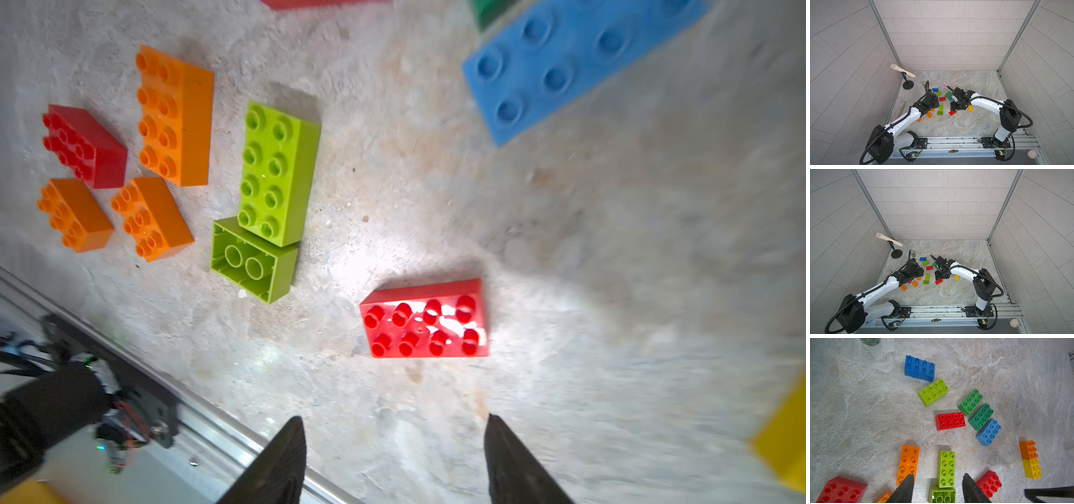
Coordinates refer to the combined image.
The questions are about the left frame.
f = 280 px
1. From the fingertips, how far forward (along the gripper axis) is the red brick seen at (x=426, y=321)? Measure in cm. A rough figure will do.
around 6 cm
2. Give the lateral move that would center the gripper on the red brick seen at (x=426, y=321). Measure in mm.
right 17 mm
